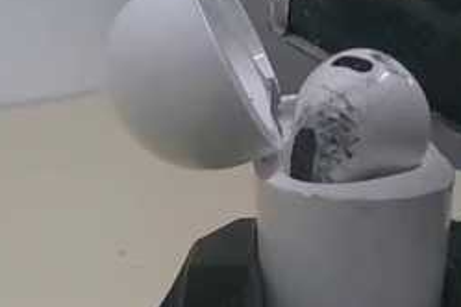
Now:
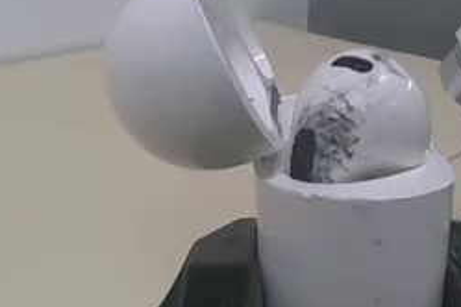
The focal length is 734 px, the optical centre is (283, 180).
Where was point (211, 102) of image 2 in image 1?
moved
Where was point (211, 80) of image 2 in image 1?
moved
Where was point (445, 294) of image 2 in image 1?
on the gripper
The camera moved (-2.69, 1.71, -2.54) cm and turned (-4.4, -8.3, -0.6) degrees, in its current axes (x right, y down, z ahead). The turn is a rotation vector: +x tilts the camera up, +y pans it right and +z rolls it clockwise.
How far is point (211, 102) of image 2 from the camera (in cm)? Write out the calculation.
Same point in image 1: it moved, so can't triangulate
Depth ≈ 6.8 cm
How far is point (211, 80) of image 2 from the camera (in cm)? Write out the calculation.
Same point in image 1: it moved, so can't triangulate
Depth ≈ 6.8 cm
